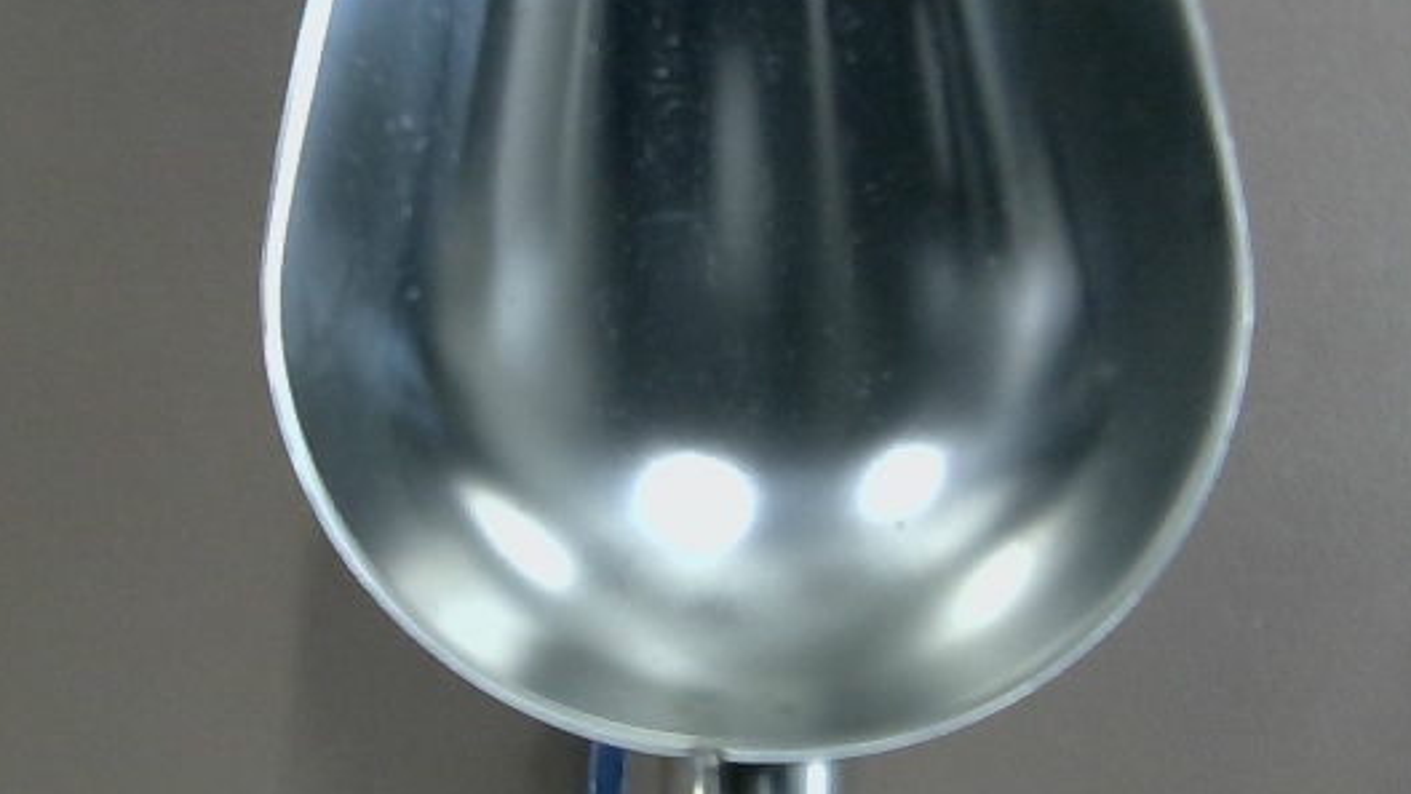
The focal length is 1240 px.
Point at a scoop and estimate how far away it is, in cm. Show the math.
Pixel: (567, 348)
Opposite edges: (287, 435), (1225, 435)
Span in pixels = 1225 − 287 = 938 px
True span ≈ 10.2 cm
Distance = focal length × true span ÷ span in pixels = 1240 × 10.2 ÷ 938 = 13.5 cm
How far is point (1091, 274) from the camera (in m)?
0.142
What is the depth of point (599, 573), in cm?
13.1
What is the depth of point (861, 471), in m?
0.135
